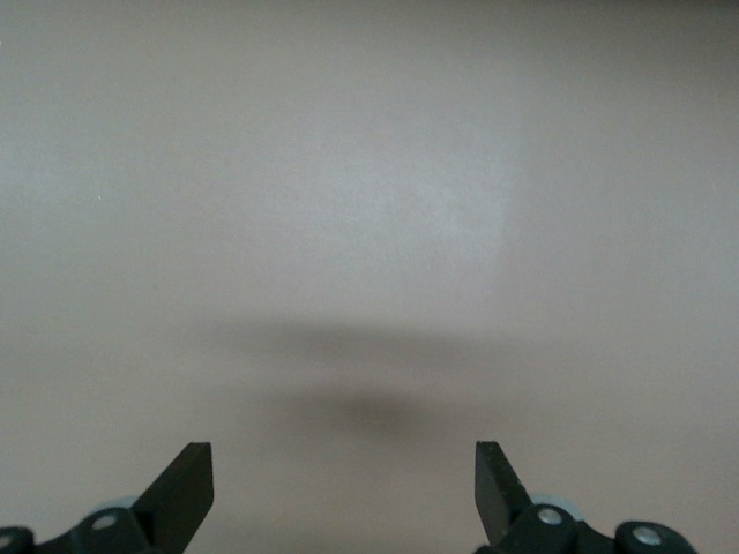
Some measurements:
[INFO] sensor-to-spot at x=672, y=287 distance (inches): 16
[INFO] the spot at x=693, y=126 z distance from camera (inches): 16
[INFO] distance camera to the spot at x=537, y=192 (inches): 16
[INFO] measured depth of the spot at x=290, y=360 (inches): 17
[INFO] camera range to the spot at x=455, y=472 (inches): 17
[INFO] the spot at x=45, y=488 range from camera (inches): 17
[INFO] dist the spot at x=290, y=360 to the spot at x=275, y=307 (inches): 2
